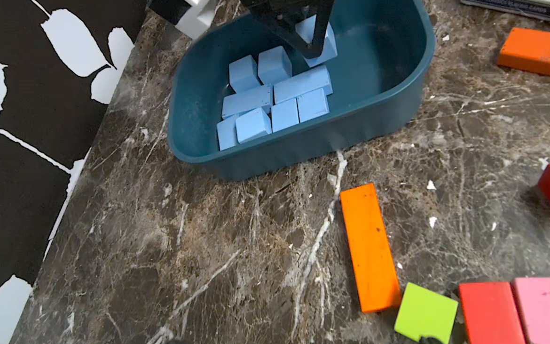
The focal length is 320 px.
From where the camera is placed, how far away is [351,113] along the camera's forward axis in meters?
0.23

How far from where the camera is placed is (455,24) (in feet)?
0.99

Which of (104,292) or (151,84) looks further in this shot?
(151,84)

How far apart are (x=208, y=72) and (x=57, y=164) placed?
0.858 ft

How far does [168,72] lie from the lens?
48.0cm

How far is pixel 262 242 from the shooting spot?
29.1 cm

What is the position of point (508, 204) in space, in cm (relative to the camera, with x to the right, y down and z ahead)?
(16.9, 2.2, 21.7)

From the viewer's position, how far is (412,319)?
0.618 feet

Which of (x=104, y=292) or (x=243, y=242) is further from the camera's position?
(x=104, y=292)

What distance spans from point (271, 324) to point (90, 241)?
25.4cm

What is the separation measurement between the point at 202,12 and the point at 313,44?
97 millimetres

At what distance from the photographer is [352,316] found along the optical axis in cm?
23.1

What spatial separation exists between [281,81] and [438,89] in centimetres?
15.9

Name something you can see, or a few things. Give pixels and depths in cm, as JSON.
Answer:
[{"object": "lime cube", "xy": [424, 315], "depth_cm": 18.7}, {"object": "dark teal tray", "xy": [292, 156], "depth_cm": 28.5}]

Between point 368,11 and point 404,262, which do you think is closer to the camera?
point 404,262

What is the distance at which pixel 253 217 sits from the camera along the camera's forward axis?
0.31 meters

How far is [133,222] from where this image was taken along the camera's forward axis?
0.37 m

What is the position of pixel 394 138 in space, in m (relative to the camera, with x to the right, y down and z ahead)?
(0.109, -0.028, 0.278)
